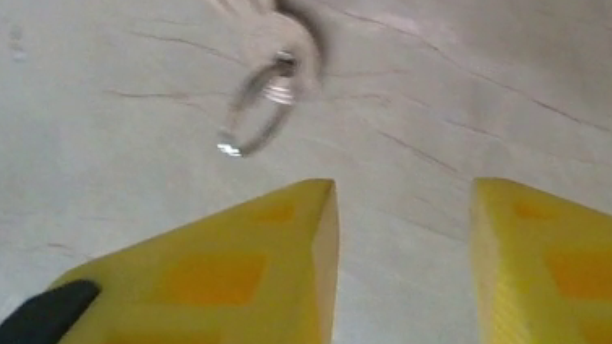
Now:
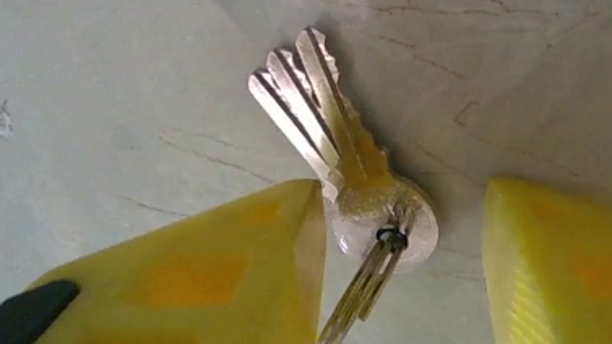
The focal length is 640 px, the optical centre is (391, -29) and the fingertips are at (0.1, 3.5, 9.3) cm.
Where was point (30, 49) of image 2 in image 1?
out of view
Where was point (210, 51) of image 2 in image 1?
out of view
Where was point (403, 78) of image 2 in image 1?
out of view
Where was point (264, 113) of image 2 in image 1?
out of view
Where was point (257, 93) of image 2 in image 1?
out of view
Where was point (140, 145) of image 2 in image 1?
[115, 40]
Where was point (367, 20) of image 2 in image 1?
out of view
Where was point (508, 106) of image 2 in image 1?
out of view
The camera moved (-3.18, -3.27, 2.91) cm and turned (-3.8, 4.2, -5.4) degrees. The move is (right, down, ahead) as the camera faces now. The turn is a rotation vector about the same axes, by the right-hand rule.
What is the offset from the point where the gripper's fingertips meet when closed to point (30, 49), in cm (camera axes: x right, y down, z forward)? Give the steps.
In image 1: out of view, so can't triangulate
Estimated depth: about 12.1 cm
Right of the camera = (x - centre x) * depth / focal length = (30 - 391) * 12.1 / 640 = -6.8 cm
Down from the camera = (y - centre y) * depth / focal length = (49 - (-29)) * 12.1 / 640 = 1.5 cm
Offset = (right, down, depth) - fingertips = (-6.8, 1.5, 12.1) - (0.1, 3.5, 9.3) = (-6.9, -2.0, 2.8) cm
If I closed now, would that point be between the fingertips? no
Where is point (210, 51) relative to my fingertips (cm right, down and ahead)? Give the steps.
In image 1: out of view, so can't triangulate
Estimated depth: about 10.3 cm
Right of the camera = (x - centre x) * depth / focal length = (210 - 391) * 10.3 / 640 = -2.9 cm
Down from the camera = (y - centre y) * depth / focal length = (51 - (-29)) * 10.3 / 640 = 1.3 cm
Offset = (right, down, depth) - fingertips = (-2.9, 1.3, 10.3) - (0.1, 3.5, 9.3) = (-3.0, -2.2, 1.0) cm
If I closed now, would that point be between the fingertips? no
